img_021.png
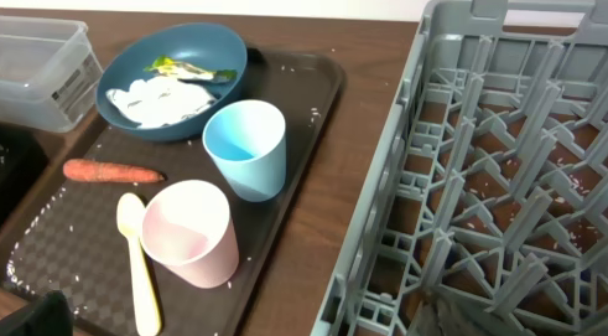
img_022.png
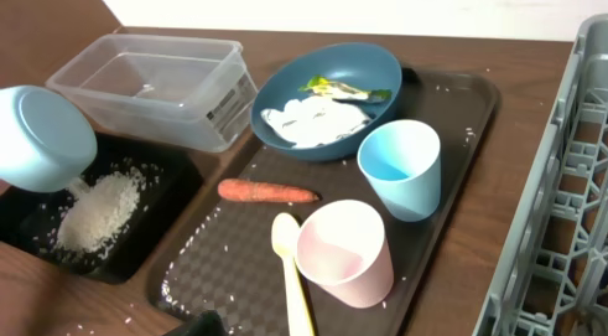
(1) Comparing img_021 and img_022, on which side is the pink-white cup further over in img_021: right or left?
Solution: left
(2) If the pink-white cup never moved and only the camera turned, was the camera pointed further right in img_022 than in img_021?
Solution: no
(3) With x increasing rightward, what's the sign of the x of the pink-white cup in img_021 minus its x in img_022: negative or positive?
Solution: negative
